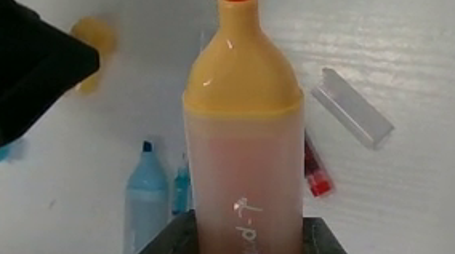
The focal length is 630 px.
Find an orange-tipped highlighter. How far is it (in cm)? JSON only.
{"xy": [242, 171], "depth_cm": 12.4}
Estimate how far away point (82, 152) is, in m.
0.37
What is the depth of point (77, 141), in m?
0.37
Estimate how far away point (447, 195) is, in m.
0.29
